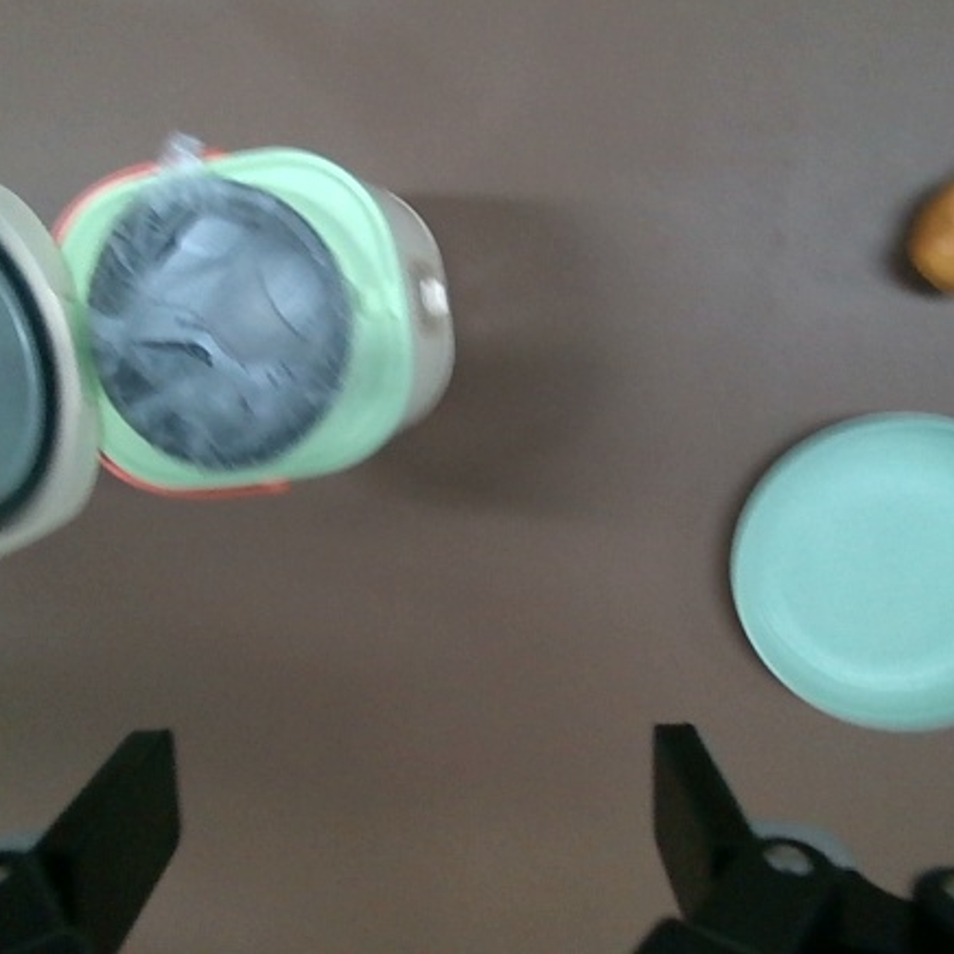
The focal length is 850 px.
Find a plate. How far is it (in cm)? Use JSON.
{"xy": [909, 572], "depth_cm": 52.7}
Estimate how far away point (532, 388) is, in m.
0.563
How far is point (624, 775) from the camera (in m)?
0.592
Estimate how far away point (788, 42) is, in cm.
50.2
